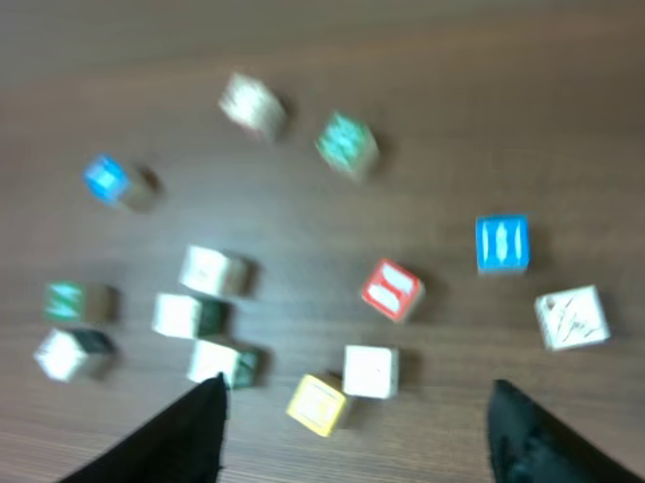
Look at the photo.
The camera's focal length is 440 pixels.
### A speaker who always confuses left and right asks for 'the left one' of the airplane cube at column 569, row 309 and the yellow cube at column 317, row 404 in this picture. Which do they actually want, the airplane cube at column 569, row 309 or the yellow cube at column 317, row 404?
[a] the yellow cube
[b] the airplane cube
[b]

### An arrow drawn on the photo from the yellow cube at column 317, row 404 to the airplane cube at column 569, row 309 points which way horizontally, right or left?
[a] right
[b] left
[a]

